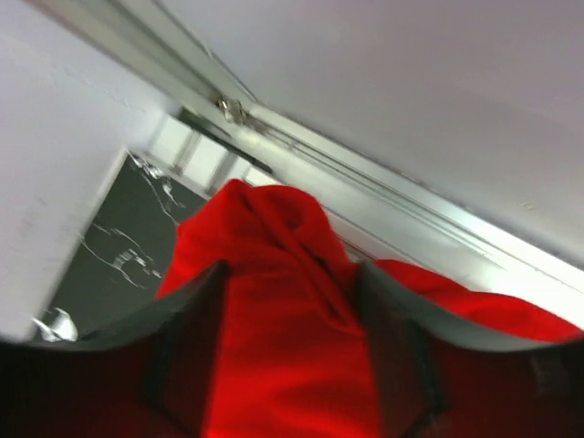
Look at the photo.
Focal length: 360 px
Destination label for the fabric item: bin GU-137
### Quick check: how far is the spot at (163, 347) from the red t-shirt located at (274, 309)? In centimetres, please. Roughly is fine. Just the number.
7

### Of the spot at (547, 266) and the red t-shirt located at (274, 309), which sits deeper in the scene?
spot at (547, 266)

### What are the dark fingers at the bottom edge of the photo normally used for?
Gripping objects

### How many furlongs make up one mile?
8 furlongs

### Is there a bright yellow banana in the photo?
No

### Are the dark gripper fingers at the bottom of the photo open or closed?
Open

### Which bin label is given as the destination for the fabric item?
GU-137

